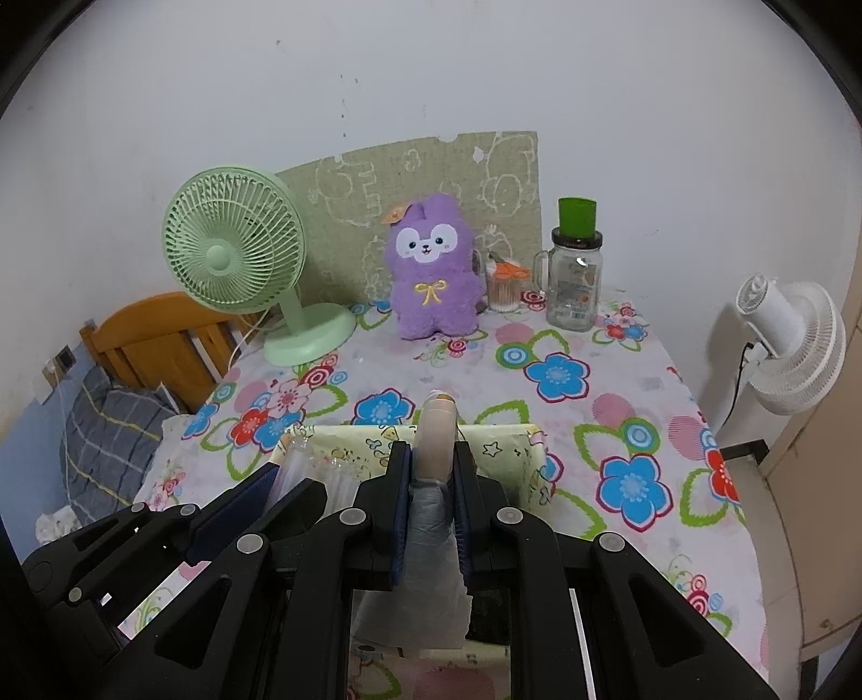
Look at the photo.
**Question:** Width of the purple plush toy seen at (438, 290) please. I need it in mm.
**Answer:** Something like 119 mm.

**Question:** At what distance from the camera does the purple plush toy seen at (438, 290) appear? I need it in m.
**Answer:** It's 0.452 m away.

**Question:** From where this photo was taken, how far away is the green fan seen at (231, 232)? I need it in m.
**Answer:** Close to 0.319 m.

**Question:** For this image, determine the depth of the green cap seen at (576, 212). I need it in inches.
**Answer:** It's roughly 14.0 in from the lens.

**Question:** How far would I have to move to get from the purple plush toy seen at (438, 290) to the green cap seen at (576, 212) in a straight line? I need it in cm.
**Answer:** About 21.6 cm, straight-line.

